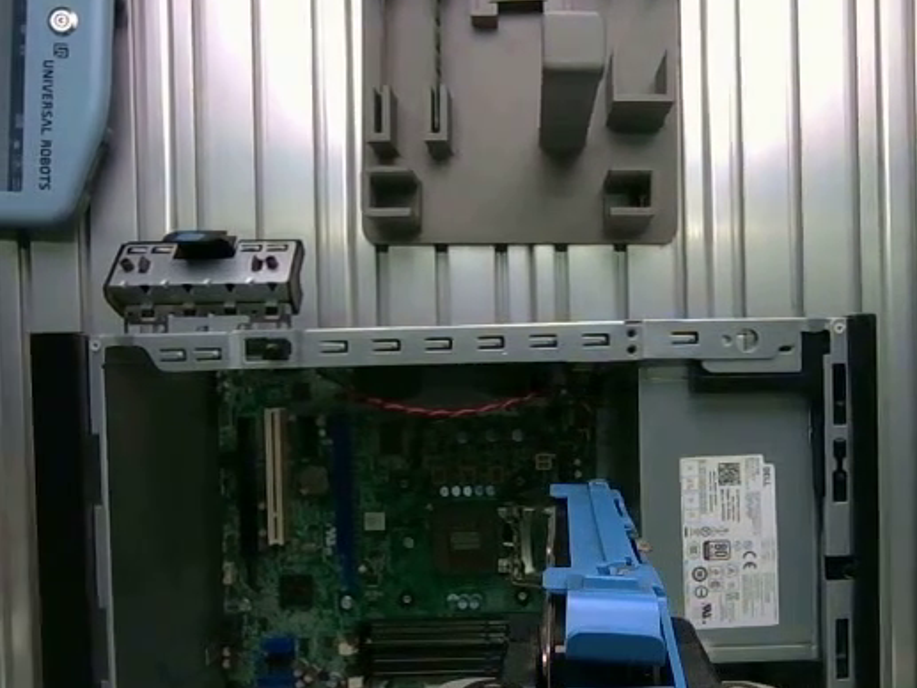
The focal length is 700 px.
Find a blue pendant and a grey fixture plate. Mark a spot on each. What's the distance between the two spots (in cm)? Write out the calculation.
Blue pendant: pixel (39, 103), depth ≈ 42.7 cm
Grey fixture plate: pixel (517, 103), depth ≈ 45.7 cm
Offset across the image ≈ 29.2 cm
Depth offset = 45.7 - 42.7 = 3.0 cm
Straight-line distance = sqrt(offset across the image^2 + depth offset^2) = sqrt(29.2^2 + 3.0^2) = 29.4 cm
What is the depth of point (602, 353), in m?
0.295
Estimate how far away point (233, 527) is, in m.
0.448
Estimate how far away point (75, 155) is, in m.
0.427
